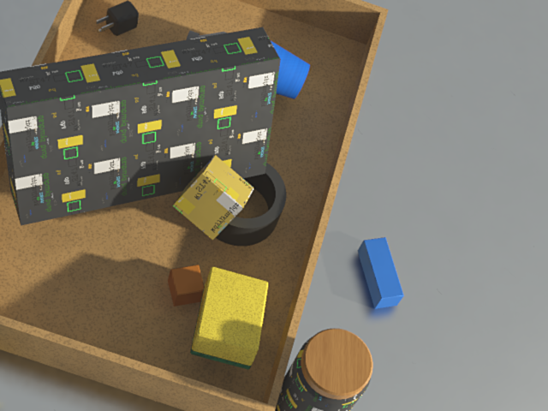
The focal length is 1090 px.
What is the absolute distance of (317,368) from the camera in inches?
44.72

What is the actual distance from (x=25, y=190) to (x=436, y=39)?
2.180ft

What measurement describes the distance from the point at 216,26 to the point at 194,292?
16.54 inches

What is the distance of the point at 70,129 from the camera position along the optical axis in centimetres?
115.6

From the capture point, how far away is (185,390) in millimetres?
1177

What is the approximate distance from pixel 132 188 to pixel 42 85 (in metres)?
0.19

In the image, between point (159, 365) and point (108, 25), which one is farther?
point (108, 25)

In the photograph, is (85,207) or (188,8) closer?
(85,207)

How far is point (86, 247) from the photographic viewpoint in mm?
1301

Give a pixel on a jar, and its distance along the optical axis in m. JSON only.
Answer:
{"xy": [327, 373], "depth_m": 1.135}

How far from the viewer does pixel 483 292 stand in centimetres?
138.0

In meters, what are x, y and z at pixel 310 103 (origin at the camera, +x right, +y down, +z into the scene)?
(0.049, -0.138, 1.467)

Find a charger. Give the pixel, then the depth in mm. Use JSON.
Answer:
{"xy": [120, 18], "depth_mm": 1432}

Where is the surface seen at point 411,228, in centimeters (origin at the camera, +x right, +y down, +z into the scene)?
(17.7, 2.9, 140.6)

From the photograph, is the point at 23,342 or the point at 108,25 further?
the point at 108,25

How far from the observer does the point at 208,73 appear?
3.831 ft

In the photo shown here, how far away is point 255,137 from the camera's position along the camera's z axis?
1274 millimetres

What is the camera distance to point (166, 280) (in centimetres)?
130.1

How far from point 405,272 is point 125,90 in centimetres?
44.5
